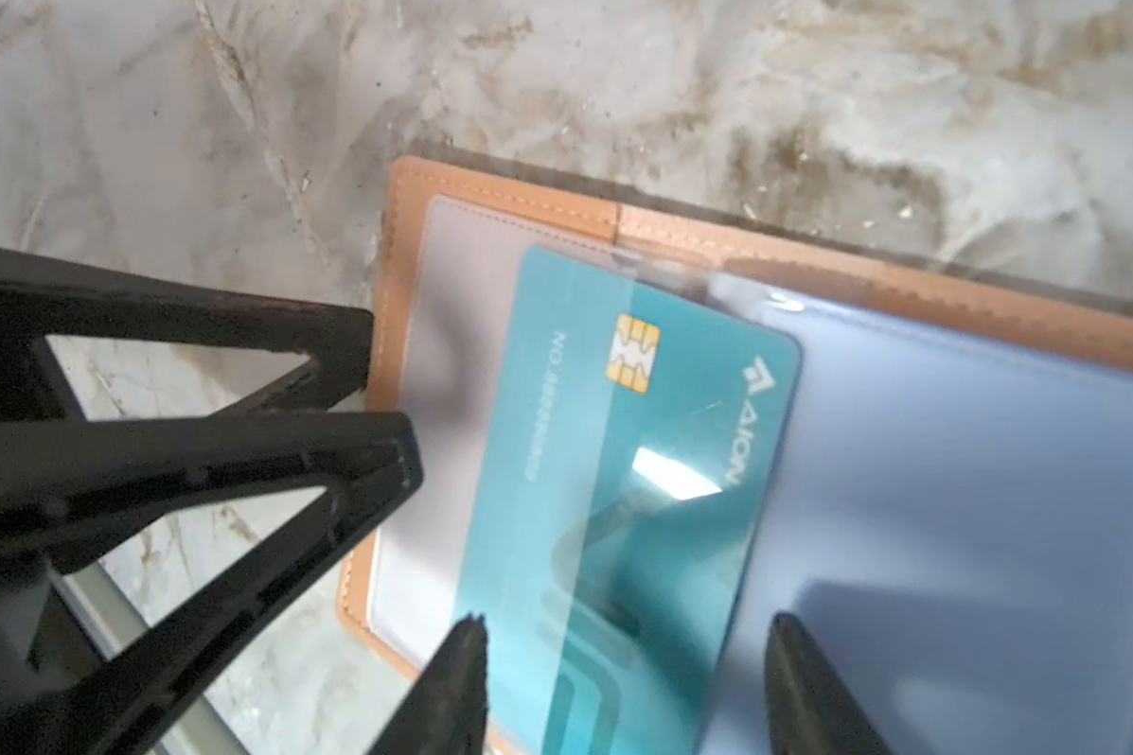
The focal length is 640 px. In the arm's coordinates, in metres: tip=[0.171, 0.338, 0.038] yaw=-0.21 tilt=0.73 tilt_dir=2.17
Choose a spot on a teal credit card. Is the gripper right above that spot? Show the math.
Teal credit card: pixel (643, 397)
Where the gripper would land: (661, 618)
Gap right in the image ~ -0.003 m
Gap up in the image ~ 0.034 m
Image right, in the arm's axes = (cos(yaw), sin(yaw)) = (cos(-0.21), sin(-0.21)) = (0.978, -0.208)
Image up, in the arm's axes = (-sin(yaw), cos(yaw)) = (0.208, 0.978)
Move = gap right * image right + gap up * image up = -0.003 * (0.978, -0.208) + 0.034 * (0.208, 0.978) = (0.004, 0.034) m
New position = tip + move = (0.171, 0.338) + (0.004, 0.034) = (0.175, 0.372) m
Length of the move = sqrt(0.004**2 + 0.034**2) = 0.034 m
Lined up (within 0.02 m)? 0.034 >= 0.02, so no
